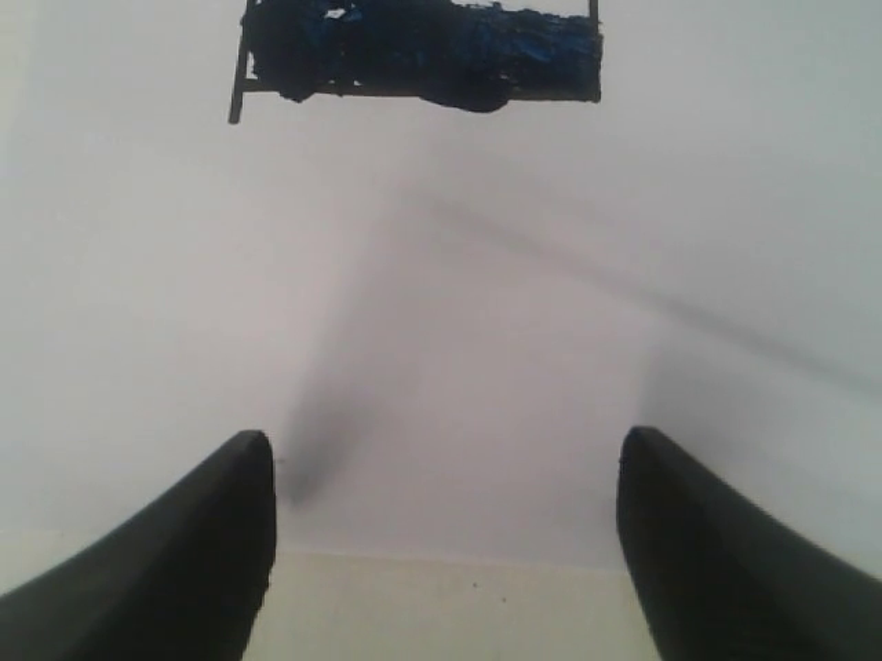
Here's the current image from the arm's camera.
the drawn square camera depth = 6.1 inches
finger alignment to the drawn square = Left by 0.2 inches / up by 2.8 inches
